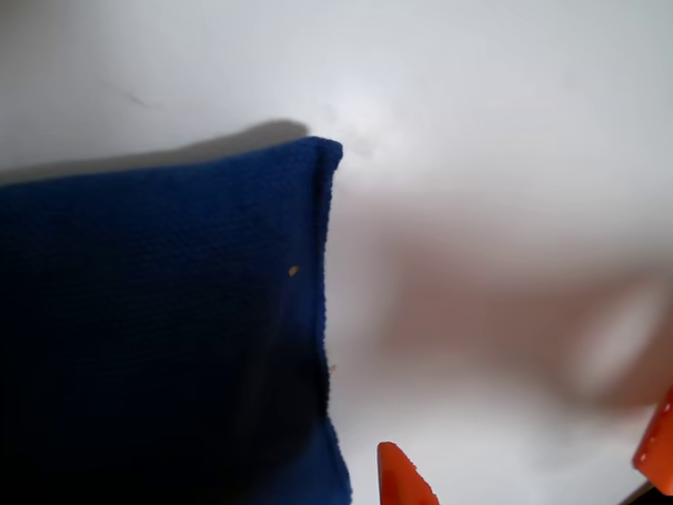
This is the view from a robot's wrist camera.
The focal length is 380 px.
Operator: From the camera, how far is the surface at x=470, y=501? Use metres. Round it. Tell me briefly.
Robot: Close to 0.16m.
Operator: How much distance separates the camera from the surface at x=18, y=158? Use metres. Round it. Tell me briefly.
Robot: 0.08m or so.
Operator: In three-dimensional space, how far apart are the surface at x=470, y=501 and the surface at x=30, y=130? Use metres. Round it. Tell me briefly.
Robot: I get 0.20m.
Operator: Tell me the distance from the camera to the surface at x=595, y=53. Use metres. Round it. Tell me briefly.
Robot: That's 0.11m.
